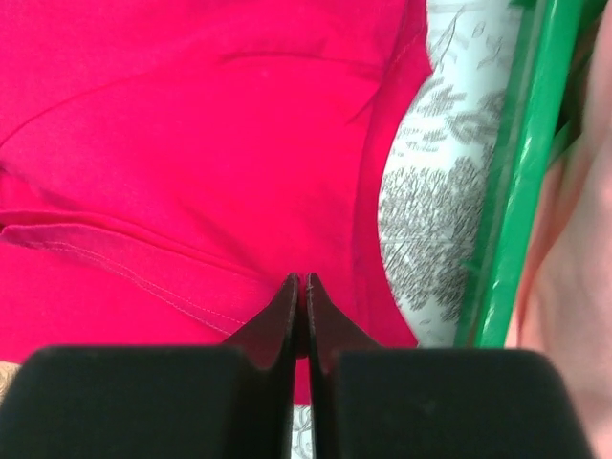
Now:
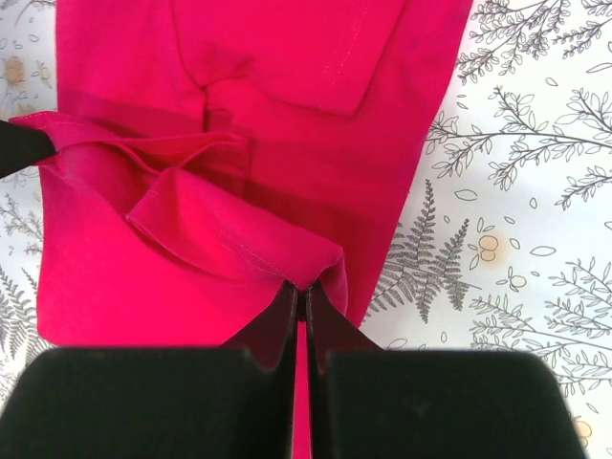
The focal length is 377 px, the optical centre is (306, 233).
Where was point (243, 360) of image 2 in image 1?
on the gripper
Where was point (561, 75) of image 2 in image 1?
out of view
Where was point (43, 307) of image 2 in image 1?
out of view
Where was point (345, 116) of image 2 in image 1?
out of view
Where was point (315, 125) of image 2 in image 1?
out of view
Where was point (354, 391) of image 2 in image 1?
on the gripper
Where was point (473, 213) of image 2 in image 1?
out of view
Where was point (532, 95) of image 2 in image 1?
out of view
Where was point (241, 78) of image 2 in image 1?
out of view
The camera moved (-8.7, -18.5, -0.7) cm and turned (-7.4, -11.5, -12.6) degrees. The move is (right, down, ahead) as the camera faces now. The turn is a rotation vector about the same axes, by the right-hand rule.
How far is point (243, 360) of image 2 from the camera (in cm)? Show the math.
Match in image 1: it moves with the camera, so can't triangulate
Depth ≈ 3.7 cm
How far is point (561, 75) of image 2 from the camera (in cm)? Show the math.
Match in image 1: out of view, so can't triangulate
Depth ≈ 16.3 cm
